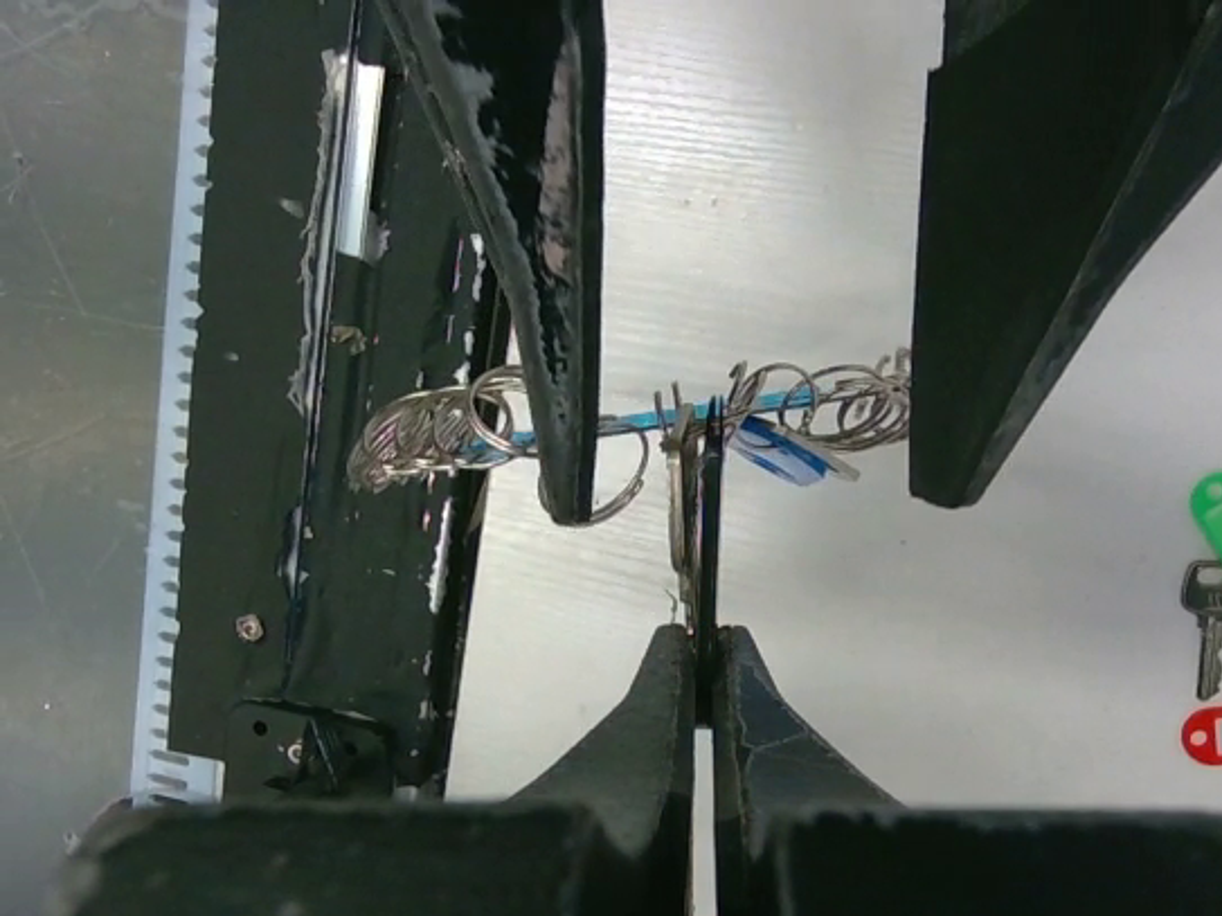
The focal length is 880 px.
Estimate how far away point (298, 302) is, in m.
0.337
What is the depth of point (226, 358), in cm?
34.4
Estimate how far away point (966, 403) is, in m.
0.111
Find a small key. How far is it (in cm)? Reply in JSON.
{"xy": [1211, 597], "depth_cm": 31.6}
